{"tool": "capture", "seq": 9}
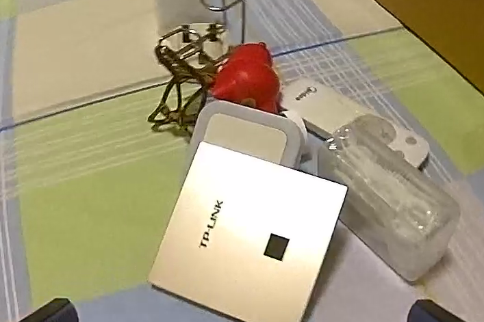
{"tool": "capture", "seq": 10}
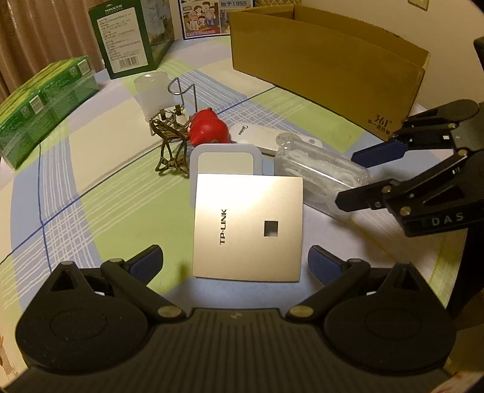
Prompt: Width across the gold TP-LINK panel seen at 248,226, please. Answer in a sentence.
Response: From the image, the width of the gold TP-LINK panel seen at 248,226 is estimated at 88 mm.

